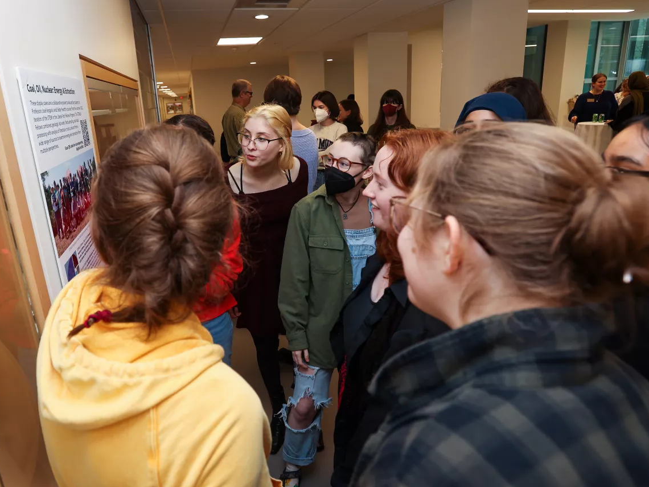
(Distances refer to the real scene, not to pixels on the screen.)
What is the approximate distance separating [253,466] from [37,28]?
1.33m

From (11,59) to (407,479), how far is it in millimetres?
1258

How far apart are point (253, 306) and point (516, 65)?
5.02 metres

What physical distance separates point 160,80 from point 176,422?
1491cm

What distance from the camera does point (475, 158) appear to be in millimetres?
725

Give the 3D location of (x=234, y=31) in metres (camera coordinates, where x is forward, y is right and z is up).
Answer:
(6.12, -1.43, 3.36)

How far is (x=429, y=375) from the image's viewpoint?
0.72 meters

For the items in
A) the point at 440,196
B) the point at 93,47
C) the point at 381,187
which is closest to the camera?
the point at 440,196

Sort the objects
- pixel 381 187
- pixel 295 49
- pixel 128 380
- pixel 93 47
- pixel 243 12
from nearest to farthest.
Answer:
pixel 128 380 → pixel 381 187 → pixel 93 47 → pixel 243 12 → pixel 295 49

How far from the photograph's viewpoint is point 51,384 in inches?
25.8

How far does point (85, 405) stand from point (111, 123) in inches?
80.8

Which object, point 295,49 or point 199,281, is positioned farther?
point 295,49

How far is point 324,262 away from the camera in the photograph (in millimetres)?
1825

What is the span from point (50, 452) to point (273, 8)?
516 cm

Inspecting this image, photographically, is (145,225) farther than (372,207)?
No

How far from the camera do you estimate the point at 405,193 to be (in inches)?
57.5

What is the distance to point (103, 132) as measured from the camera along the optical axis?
2021 mm

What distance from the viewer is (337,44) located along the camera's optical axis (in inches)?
349

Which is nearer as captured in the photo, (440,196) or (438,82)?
(440,196)

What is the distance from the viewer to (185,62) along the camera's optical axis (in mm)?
9928

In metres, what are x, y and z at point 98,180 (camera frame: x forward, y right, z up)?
(0.74, -0.44, 0.12)

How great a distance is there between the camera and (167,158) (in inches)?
28.0

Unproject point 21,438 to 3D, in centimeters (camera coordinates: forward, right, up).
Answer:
(99, -79, -51)
